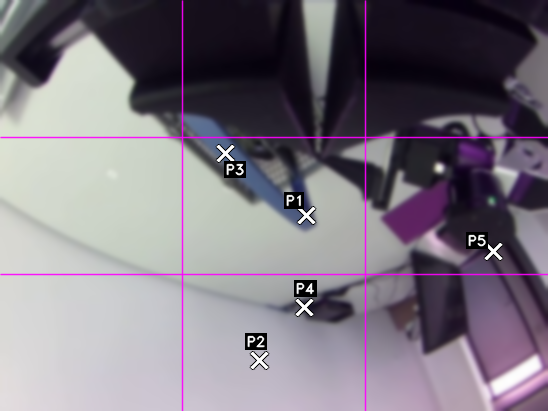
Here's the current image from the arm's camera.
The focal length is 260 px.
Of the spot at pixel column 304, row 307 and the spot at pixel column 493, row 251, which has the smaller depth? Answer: spot at pixel column 304, row 307
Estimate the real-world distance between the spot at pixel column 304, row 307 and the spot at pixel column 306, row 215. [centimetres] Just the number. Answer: 83
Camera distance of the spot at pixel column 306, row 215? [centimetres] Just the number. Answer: 27
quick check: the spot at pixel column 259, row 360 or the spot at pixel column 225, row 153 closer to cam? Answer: spot at pixel column 225, row 153
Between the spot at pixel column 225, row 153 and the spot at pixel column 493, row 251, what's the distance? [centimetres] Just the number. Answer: 471
